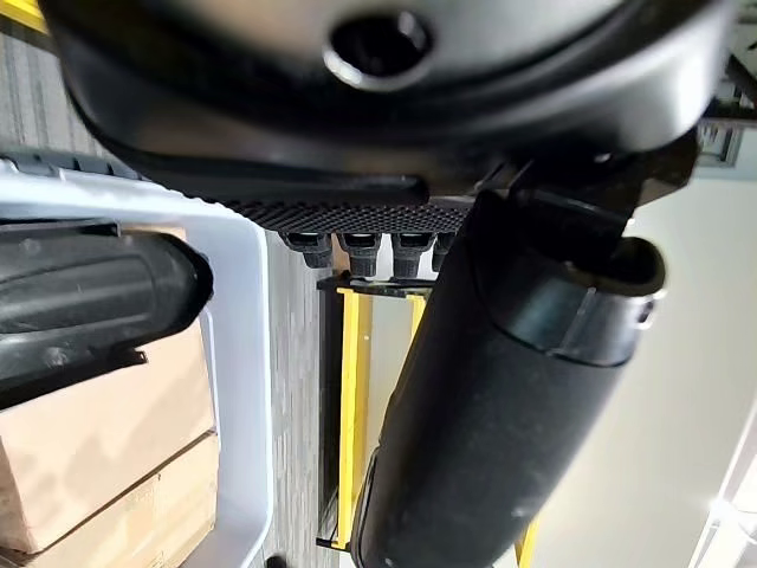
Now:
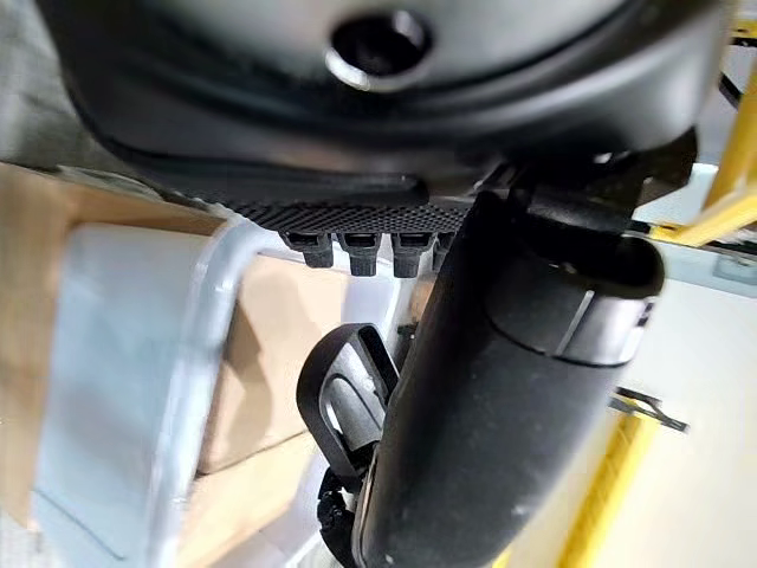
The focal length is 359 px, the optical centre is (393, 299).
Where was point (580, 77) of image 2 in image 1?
on the gripper
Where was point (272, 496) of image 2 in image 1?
[175, 532]
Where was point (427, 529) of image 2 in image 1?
on the gripper
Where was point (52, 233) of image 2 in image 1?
out of view
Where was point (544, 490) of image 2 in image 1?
on the gripper
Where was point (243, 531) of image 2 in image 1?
out of view
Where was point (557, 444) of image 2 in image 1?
on the gripper
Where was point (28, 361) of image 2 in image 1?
out of view
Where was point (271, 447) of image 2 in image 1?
[141, 486]
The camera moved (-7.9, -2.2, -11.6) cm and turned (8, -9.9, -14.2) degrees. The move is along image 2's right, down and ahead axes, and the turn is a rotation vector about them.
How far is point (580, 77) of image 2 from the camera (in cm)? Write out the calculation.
Same point in image 1: it moves with the camera, so can't triangulate
Estimated depth ≈ 4.2 cm
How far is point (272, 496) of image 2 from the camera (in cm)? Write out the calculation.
Same point in image 1: (175, 532)
Lens distortion: small
Corrected for the turn = (175, 532) rotated by (-8, 9.9, 14.2) degrees = (183, 526)
Disparity in x = 183 - 272 = -89 px
Pixels from centre = 183 - 393 = -210 px
Depth = (focal length × move right - pixels from centre × move ahead) / disparity = (359 × (-7.9) - (-210) × (-11.6)) / (-89) = (-2836.1 - 2436) / (-89) = -5272.1 / (-89) = 59.2 cm
